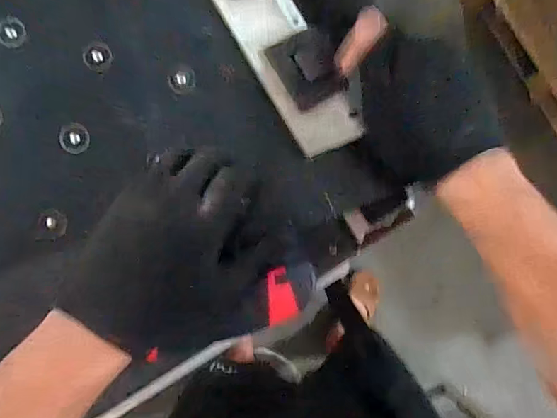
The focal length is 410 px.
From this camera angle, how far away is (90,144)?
1.089 ft

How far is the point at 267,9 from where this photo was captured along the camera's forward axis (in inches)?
13.92

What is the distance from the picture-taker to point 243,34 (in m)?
0.348

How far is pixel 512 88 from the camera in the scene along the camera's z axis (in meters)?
1.503

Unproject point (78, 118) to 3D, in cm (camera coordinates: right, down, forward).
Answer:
(-15.9, -7.2, 33.7)

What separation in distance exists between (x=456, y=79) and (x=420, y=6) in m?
0.322

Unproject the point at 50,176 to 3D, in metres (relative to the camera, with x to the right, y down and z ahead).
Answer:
(-0.179, -0.026, 0.334)

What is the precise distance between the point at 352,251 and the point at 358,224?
23 millimetres

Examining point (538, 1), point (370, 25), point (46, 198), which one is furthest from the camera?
point (538, 1)

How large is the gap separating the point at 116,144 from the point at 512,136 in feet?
5.498

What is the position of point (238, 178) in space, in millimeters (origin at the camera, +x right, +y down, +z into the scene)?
(-30, -24, 318)

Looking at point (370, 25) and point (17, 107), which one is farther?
point (17, 107)

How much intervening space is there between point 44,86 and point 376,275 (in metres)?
1.071

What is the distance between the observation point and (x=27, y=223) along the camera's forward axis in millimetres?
330

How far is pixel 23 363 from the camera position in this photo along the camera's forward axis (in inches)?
9.70

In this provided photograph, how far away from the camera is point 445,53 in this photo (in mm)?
1619

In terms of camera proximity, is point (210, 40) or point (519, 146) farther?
point (519, 146)

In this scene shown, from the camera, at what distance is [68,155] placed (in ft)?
1.090

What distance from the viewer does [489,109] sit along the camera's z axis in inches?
63.09

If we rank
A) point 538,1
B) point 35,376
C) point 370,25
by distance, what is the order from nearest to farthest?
point 35,376, point 370,25, point 538,1

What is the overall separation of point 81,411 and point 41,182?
0.589ft

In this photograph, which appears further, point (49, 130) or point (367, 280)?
point (367, 280)

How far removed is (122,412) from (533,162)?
175.1 cm
